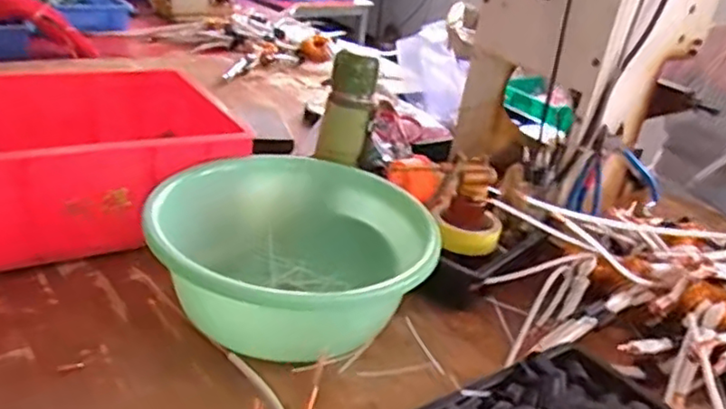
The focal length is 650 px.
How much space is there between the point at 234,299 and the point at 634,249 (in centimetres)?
58.2

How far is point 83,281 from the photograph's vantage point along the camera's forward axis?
2.356 ft

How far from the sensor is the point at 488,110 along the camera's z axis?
1.075 m

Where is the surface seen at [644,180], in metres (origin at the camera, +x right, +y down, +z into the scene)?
(0.429, -0.037, 0.991)

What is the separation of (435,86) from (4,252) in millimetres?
799

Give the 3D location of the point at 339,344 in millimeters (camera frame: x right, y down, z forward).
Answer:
(-24, 144, 667)

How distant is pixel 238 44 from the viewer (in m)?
1.556

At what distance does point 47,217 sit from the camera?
0.700 m

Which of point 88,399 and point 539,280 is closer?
point 88,399

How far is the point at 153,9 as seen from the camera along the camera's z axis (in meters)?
1.643

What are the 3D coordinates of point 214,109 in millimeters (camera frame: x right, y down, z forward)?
(-228, -146, 995)

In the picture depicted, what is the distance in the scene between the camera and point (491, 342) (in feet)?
2.508

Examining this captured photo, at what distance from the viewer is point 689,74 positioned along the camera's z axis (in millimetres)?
1291

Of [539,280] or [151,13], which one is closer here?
[539,280]

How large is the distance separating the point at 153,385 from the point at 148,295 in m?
0.129

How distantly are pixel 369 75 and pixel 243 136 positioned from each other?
0.177 meters

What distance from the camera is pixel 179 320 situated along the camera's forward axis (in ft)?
2.293

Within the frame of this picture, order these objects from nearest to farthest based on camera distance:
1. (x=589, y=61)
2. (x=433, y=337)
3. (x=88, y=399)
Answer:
(x=88, y=399)
(x=433, y=337)
(x=589, y=61)

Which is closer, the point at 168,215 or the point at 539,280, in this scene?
the point at 168,215

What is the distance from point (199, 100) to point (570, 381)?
2.160 ft

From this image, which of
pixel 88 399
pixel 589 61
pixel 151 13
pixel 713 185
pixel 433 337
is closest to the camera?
pixel 88 399

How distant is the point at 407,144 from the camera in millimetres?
1043

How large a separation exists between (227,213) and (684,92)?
677 mm
